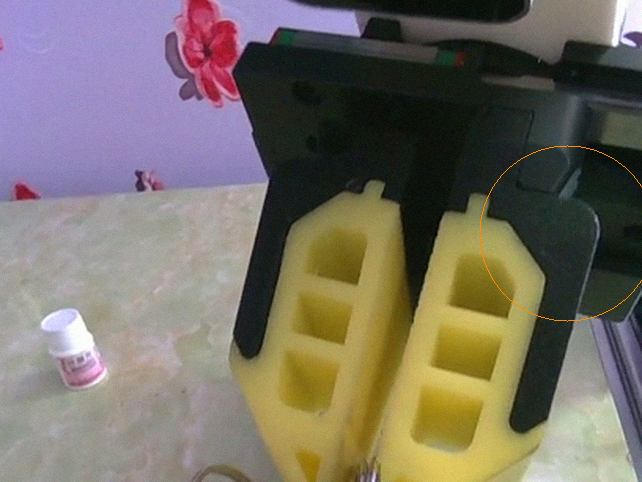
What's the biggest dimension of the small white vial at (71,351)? Around 5.7 cm
